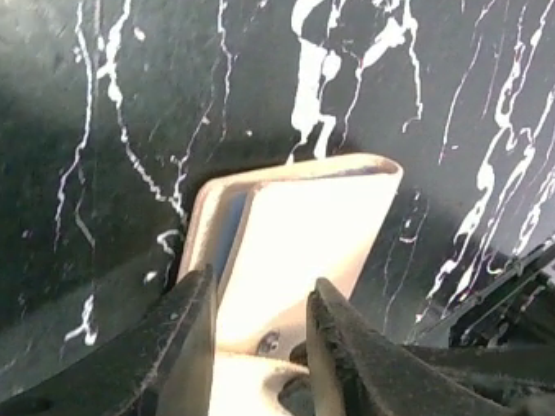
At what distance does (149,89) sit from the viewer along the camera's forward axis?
0.132 m

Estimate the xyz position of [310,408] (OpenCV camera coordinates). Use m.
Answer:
(0.008, 0.052, 0.166)

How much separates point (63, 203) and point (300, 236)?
0.240ft

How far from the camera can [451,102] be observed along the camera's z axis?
23.9 cm

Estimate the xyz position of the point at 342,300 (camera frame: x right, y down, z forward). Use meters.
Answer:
(0.013, 0.018, 0.125)

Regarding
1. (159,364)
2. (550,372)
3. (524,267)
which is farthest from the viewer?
(524,267)

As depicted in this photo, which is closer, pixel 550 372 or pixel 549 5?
pixel 550 372

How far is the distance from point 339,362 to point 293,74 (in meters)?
0.091

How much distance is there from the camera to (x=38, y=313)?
0.142 meters

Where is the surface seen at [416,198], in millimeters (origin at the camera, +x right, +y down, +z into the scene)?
(56, -4, 262)

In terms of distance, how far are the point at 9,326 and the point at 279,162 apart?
80 millimetres

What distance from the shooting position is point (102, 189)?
13.7 centimetres

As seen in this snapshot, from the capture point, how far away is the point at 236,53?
0.476ft

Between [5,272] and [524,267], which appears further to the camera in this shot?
[524,267]

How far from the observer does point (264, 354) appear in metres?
0.194

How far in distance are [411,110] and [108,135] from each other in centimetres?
12.1

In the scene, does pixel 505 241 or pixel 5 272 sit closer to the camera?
pixel 5 272

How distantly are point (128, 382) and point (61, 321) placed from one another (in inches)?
2.84

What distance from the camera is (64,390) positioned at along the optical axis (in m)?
0.079

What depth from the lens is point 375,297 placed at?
28.4cm

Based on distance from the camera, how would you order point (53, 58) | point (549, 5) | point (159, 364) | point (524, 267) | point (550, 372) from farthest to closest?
point (524, 267)
point (549, 5)
point (550, 372)
point (53, 58)
point (159, 364)

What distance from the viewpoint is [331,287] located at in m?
0.131

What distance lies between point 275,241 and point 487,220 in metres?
0.205
